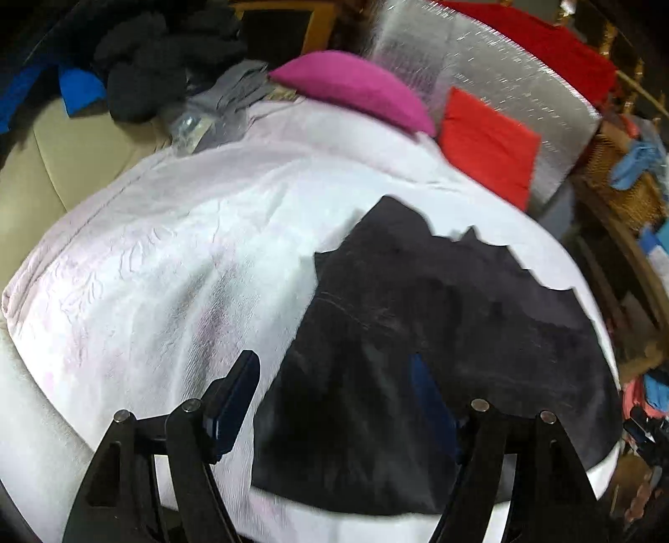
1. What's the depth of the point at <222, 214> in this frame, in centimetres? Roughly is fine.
around 30 cm
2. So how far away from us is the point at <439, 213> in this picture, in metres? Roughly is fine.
around 0.44 m
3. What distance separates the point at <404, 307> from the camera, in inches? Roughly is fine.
around 8 in
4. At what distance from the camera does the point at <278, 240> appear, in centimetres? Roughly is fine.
around 29 cm
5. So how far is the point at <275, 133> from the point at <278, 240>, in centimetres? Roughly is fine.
around 39 cm
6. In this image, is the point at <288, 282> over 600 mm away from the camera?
no
